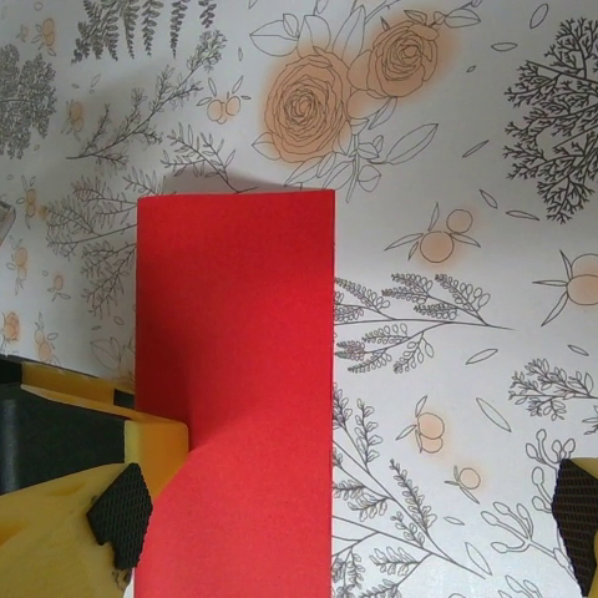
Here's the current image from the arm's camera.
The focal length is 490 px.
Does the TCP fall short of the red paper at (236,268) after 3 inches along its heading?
yes
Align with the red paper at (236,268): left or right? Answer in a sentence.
Relative to my fingers, the red paper at (236,268) is on my left.
